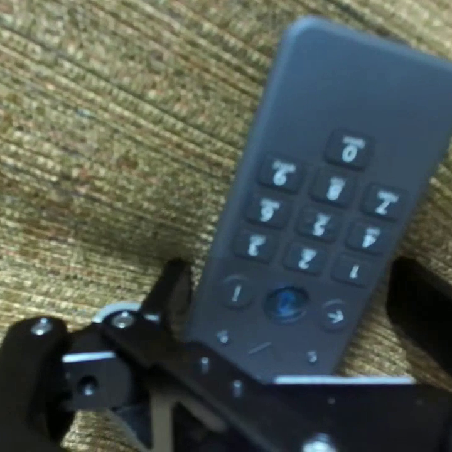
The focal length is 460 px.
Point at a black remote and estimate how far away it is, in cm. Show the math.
Pixel: (328, 207)
Endpoints: (235, 177), (400, 238)
Size in pixels = √((400 - 235)² + (238 - 177)²) = 176 px
Physical size ≈ 4.7 cm
Distance from the camera = focal length × physical size / size in pixels = 460 × 4.7 / 176 = 12.3 cm
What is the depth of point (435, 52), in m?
0.12
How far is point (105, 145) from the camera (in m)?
0.12
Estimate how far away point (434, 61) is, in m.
0.10
